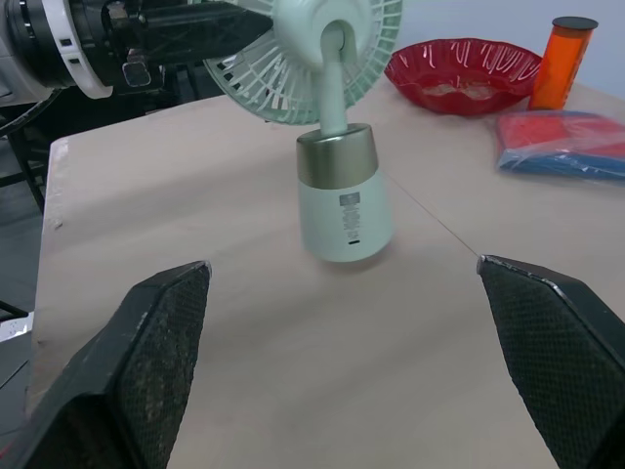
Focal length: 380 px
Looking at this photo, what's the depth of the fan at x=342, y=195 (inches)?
Roughly 11.5 inches from the viewpoint.
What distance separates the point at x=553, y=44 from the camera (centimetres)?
Estimated at 45.9 centimetres.
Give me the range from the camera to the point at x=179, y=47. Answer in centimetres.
Roughly 22.8 centimetres.
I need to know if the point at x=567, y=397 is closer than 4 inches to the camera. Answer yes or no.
yes
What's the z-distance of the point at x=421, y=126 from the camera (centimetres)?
Looks like 53.0 centimetres.
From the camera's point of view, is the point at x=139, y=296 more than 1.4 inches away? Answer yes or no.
yes
